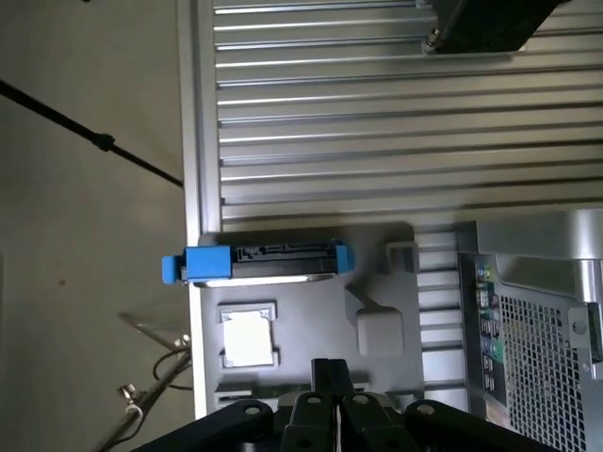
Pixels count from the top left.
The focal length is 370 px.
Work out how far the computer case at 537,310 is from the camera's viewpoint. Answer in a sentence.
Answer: That's 10.4 in.
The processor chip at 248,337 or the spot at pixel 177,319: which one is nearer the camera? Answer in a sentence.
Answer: That would be the processor chip at 248,337.
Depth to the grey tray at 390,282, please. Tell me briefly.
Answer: Close to 14.6 in.
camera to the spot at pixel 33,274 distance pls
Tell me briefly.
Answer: 47.6 in.
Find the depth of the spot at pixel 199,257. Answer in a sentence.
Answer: I'd say 8.6 in.
